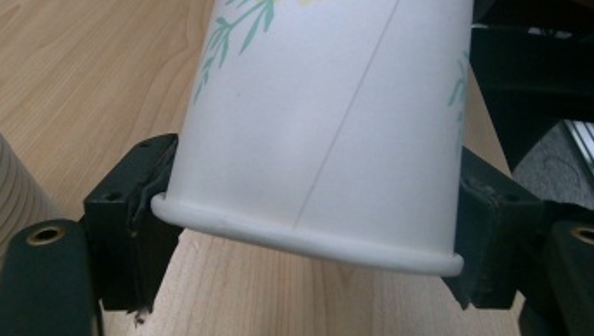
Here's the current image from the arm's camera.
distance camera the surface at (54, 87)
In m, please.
0.246 metres
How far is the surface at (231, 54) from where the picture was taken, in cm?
5.5 centimetres
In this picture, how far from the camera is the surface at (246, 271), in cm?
17.7 centimetres
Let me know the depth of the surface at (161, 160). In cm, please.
7.2 centimetres
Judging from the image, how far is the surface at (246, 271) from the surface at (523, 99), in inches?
10.3 inches
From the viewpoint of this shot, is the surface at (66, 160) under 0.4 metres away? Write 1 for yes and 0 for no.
1
